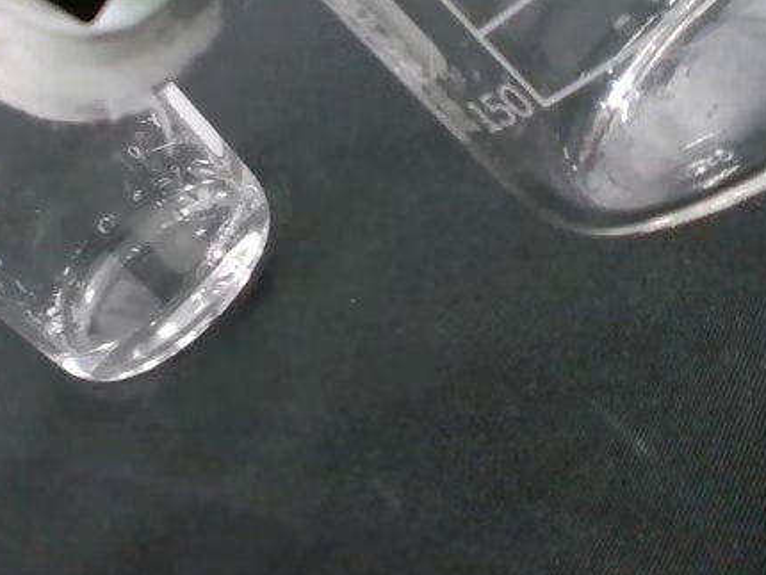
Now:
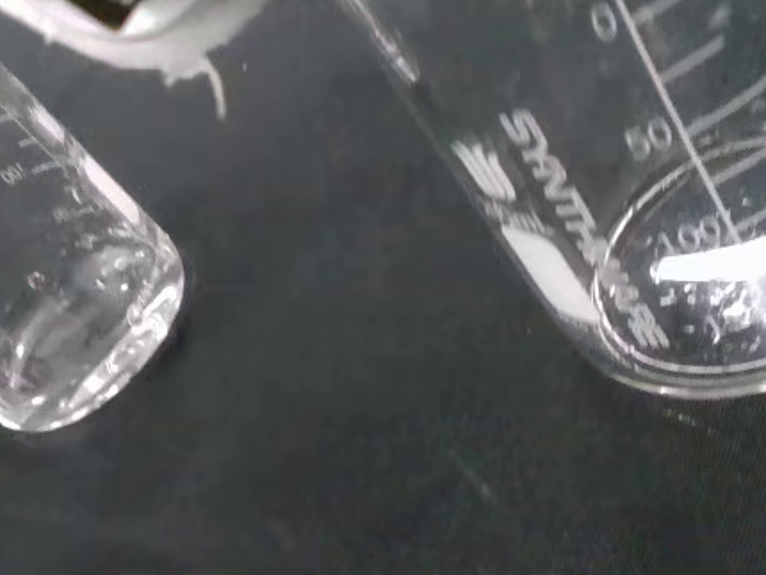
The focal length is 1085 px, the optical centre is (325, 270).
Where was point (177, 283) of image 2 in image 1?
[262, 221]
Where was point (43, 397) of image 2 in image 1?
[114, 344]
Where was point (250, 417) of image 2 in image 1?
[346, 364]
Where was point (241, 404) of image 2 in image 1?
[335, 351]
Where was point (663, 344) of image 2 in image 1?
moved
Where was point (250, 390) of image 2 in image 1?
[345, 335]
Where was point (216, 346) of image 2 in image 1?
[306, 288]
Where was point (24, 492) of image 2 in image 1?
[90, 446]
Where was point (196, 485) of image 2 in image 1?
[284, 438]
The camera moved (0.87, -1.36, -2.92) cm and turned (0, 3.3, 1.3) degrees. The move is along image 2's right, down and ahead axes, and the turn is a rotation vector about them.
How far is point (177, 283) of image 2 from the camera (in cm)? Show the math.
Match in image 1: (262, 221)
Lens distortion: small
Corrected for the turn = (262, 221) rotated by (0, -3.3, -1.3) degrees = (198, 223)
Shift in y = 223 - 283 = -60 px
Pixels from centre = 223 - 270 = -47 px
Depth = (focal length · move down - pixels from centre · move ahead) / shift = (1085 · (-1.36) - (-47) · (-2.92)) / (-60) = (-1475.6 - 137.24) / (-60) = -1612.84 / (-60) = 26.9 cm
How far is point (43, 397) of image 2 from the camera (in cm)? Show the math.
Match in image 1: (114, 344)
Lens distortion: small
Corrected for the turn = (114, 344) rotated by (0, -3.3, -1.3) degrees = (50, 351)
Shift in y = 351 - 397 = -46 px
Pixels from centre = 351 - 270 = 81 px
Depth = (focal length · move down - pixels from centre · move ahead) / shift = (1085 · (-1.36) - 81 · (-2.92)) / (-46) = (-1475.6 - (-236.52)) / (-46) = -1239.08 / (-46) = 26.9 cm
